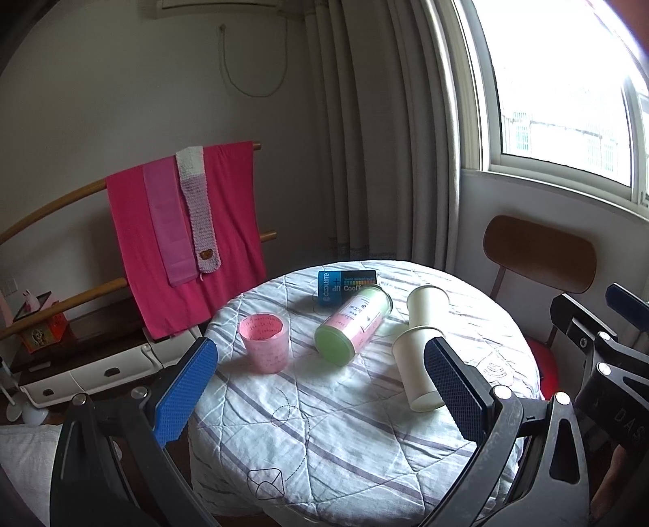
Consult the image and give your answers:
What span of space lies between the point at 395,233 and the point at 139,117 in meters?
1.496

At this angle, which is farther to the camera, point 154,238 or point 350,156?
point 350,156

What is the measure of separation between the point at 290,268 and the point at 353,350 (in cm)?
134.1

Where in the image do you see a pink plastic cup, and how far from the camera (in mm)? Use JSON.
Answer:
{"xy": [264, 342], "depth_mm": 299}

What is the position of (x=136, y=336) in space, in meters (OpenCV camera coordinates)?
(-0.941, 0.359, 1.004)

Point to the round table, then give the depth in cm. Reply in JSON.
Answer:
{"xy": [349, 446], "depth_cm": 21.4}

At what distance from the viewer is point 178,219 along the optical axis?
96.3 cm

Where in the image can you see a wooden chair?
[538, 253]

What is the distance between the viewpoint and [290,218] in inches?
60.51

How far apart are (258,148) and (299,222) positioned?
0.584 meters

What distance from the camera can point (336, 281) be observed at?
0.442 metres

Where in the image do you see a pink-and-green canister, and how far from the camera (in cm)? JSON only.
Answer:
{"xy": [352, 326], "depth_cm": 31.9}

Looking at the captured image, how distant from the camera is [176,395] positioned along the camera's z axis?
7.0cm

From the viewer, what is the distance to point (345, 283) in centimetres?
43.9

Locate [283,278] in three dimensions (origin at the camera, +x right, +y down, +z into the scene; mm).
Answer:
(-84, 26, 595)

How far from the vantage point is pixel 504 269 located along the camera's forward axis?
73.0 cm

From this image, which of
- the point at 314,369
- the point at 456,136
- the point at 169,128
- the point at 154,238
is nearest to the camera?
the point at 314,369

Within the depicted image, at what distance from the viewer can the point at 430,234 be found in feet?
3.121

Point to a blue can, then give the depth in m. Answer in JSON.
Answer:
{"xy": [344, 285], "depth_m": 0.438}

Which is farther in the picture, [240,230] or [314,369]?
[240,230]

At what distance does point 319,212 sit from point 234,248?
2.312ft

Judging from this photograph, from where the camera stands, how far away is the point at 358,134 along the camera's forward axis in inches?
43.85
